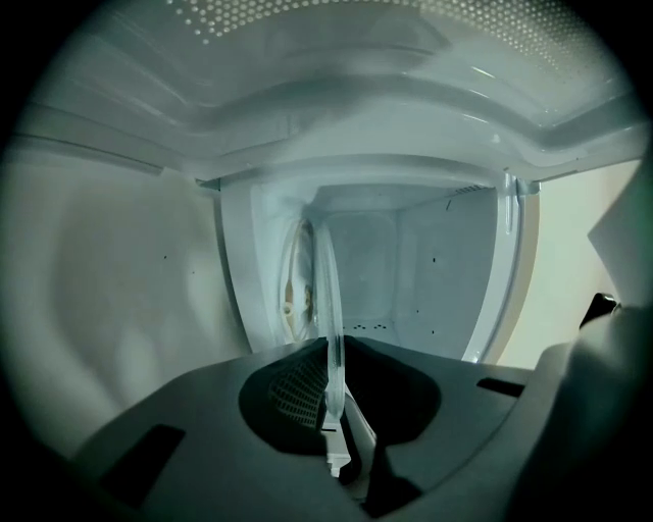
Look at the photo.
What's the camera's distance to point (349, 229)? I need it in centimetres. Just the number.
26.9

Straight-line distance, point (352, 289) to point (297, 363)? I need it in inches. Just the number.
10.3

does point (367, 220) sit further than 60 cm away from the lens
no

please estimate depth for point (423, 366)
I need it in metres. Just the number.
0.053

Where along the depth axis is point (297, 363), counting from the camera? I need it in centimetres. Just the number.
6.7

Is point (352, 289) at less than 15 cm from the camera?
no

